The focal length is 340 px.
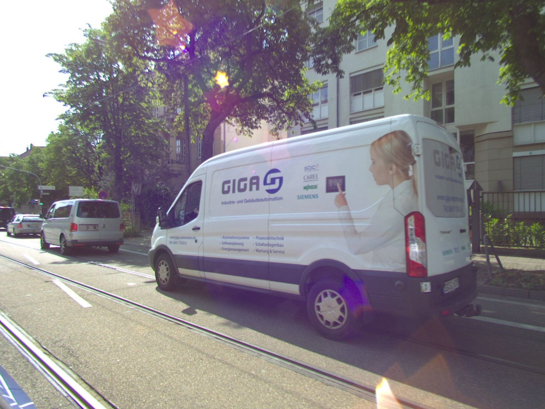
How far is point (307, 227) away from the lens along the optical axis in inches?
164

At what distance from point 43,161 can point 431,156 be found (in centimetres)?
5926

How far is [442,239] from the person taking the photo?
329 centimetres

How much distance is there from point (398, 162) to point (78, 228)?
11.2 meters

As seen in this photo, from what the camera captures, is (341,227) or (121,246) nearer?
(341,227)

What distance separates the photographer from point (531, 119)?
50.3 ft

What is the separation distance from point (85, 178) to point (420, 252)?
1934 inches

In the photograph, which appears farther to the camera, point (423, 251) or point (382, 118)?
point (382, 118)

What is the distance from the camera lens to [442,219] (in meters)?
3.29

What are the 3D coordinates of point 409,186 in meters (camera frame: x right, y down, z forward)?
(1.36, -0.18, 3.41)

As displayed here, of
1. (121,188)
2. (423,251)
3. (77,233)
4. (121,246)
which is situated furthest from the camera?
(121,188)

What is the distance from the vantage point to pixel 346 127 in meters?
4.00

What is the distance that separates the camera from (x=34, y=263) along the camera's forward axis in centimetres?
1030

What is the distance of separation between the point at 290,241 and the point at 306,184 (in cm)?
73

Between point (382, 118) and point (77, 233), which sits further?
point (77, 233)

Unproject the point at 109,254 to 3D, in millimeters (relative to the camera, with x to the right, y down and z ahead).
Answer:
(-6042, 1818, 12822)

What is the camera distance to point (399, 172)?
3479mm

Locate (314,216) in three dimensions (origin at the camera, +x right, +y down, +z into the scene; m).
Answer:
(0.51, 0.14, 4.11)

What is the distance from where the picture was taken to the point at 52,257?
11679 mm

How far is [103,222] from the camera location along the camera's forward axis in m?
12.0

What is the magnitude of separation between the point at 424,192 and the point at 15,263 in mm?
11720

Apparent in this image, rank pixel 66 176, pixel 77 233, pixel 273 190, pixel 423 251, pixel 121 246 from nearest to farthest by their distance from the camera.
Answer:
pixel 423 251
pixel 273 190
pixel 77 233
pixel 121 246
pixel 66 176

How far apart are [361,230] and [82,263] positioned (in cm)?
939
